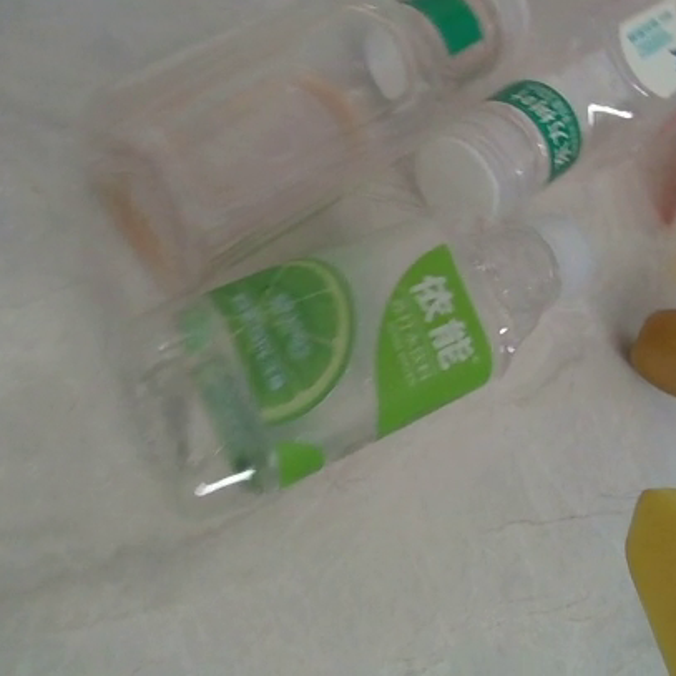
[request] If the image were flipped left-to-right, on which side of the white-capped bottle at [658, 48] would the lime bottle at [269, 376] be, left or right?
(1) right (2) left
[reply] 1
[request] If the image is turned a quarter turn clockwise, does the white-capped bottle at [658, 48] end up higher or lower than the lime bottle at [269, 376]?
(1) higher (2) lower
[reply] 2
